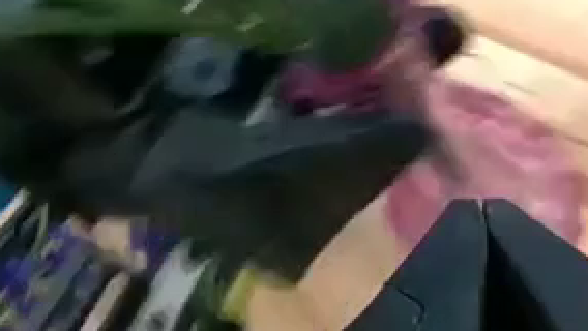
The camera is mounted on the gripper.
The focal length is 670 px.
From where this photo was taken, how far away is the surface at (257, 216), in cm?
19.2 centimetres.
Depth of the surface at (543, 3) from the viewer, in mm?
304 millimetres.
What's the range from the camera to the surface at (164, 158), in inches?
7.5 inches.
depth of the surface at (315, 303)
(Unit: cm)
31.2 centimetres.
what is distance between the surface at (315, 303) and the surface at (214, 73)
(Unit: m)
0.135 metres.
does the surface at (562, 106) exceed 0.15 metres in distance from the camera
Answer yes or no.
Yes.
